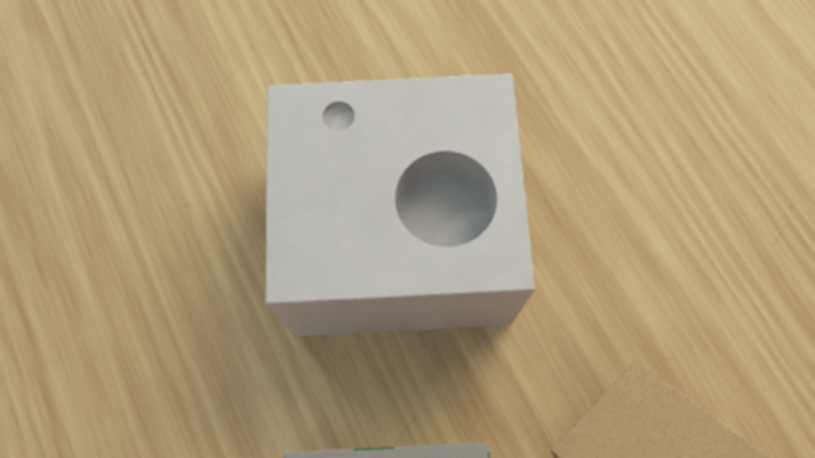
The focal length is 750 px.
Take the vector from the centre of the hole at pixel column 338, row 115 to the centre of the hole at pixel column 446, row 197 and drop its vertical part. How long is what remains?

2.1 inches.

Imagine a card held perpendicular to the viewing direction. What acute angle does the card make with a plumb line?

72°.

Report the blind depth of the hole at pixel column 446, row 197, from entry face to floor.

0.9 inches.

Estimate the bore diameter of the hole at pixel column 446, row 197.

1.5 inches.

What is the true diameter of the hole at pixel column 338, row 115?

0.5 inches.

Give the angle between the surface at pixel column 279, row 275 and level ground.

0°.

